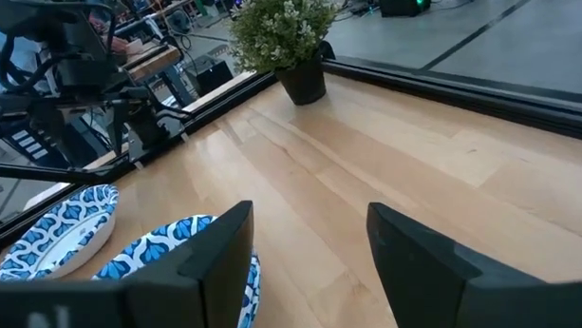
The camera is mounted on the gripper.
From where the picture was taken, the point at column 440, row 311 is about 0.067 m away.
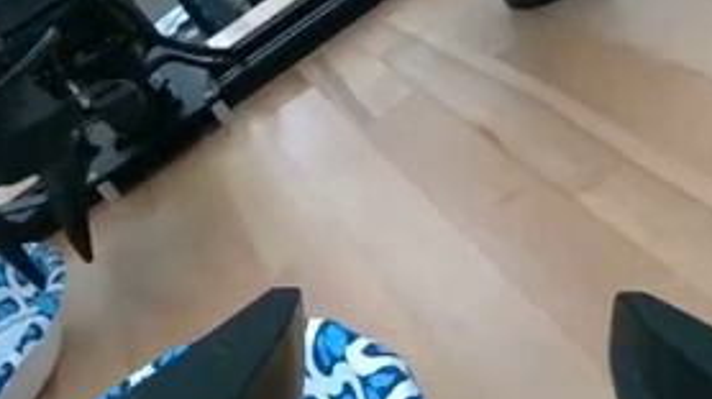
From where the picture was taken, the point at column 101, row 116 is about 0.657 m away.
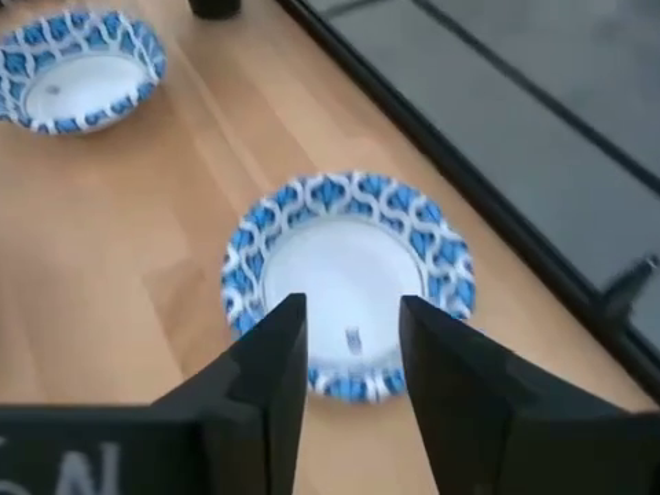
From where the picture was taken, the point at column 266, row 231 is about 0.355 m away.
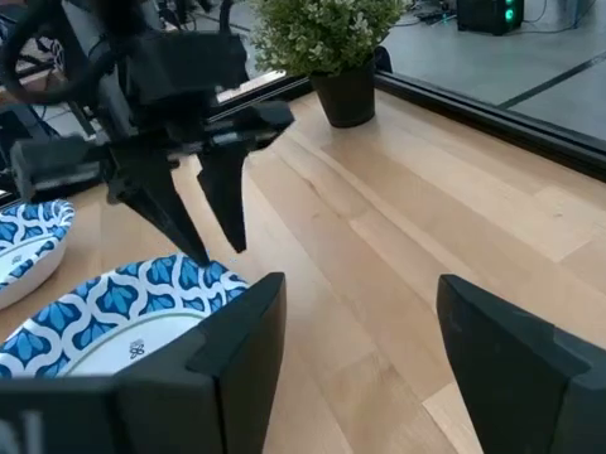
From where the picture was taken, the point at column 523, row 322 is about 0.074 m away.
